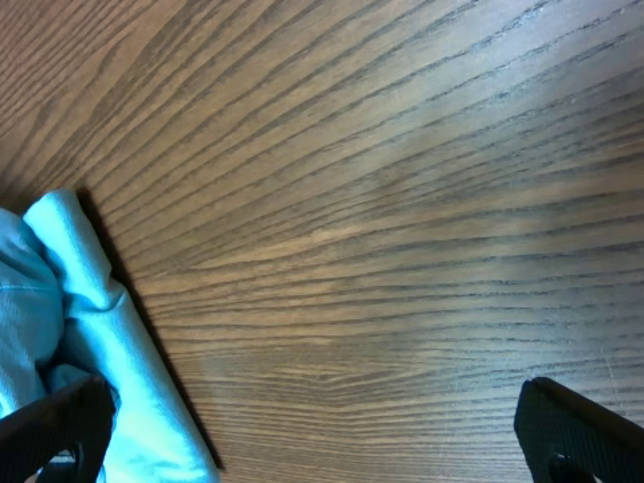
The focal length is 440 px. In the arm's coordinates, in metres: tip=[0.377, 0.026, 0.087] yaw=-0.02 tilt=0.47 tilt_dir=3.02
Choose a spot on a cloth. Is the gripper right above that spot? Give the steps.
Cloth: pixel (30, 309)
Where the gripper would land: (423, 248)
Offset right in the image ~ -0.215 m
Offset up in the image ~ -0.066 m
Image right, in the arm's axes = (cos(yaw), sin(yaw)) = (cos(-0.02), sin(-0.02)) = (1.000, -0.020)
Image up, in the arm's axes = (-sin(yaw), cos(yaw)) = (0.020, 1.000)
Move = offset right * image right + offset up * image up = -0.215 * (1.000, -0.020) + (-0.066) * (0.020, 1.000) = (-0.216, -0.062) m
Target = tip + move = (0.377, 0.026) + (-0.216, -0.062) = (0.161, -0.036) m
Length of the move = sqrt((-0.216)**2 + (-0.062)**2) = 0.225 m
Lined up (within 0.02 m)? 0.225 >= 0.02, so no
